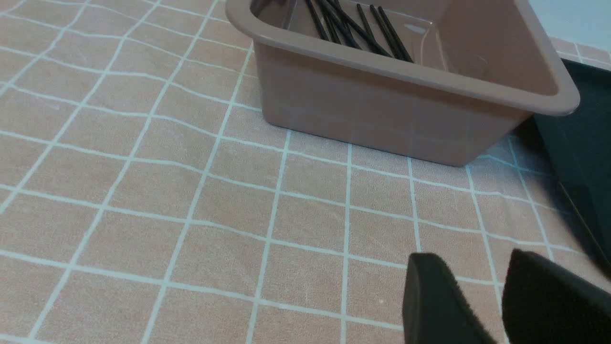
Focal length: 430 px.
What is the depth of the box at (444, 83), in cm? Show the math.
Physical size ≈ 21.6 cm
Opposite edges: (259, 83), (574, 83)
Apparent size = 574 − 259 = 315 px
Distance = focal length × physical size ÷ apparent size = 430 × 21.6 ÷ 315 = 29.5 cm
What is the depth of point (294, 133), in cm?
34.3
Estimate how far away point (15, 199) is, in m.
0.245
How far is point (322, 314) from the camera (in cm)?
24.9
